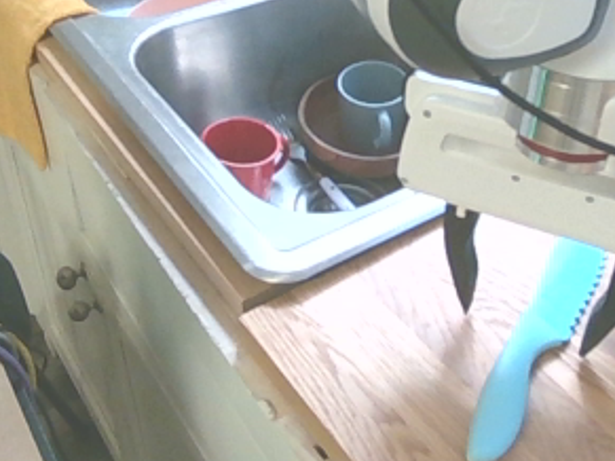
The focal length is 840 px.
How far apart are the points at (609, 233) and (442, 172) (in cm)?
10.5
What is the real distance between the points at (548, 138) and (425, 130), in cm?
8.9
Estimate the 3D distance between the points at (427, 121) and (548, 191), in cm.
8.3
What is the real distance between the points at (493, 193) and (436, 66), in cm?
15.7
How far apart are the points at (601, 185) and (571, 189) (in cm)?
1.7
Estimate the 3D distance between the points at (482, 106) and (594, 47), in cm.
9.2
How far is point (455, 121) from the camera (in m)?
0.512
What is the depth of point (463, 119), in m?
0.508
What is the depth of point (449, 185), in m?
0.536
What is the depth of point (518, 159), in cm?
50.5
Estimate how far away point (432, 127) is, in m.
0.522
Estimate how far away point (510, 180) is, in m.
0.512
